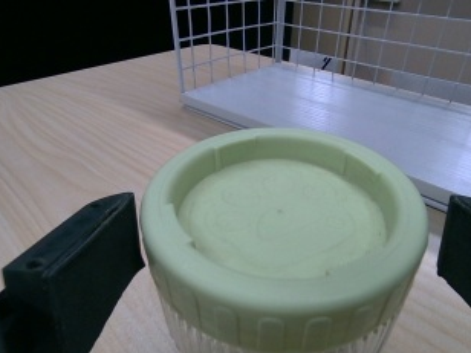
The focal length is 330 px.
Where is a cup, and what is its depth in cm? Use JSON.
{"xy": [285, 222], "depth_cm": 10.0}
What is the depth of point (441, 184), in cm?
21.1
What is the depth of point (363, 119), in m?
0.287
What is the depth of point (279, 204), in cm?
10.6
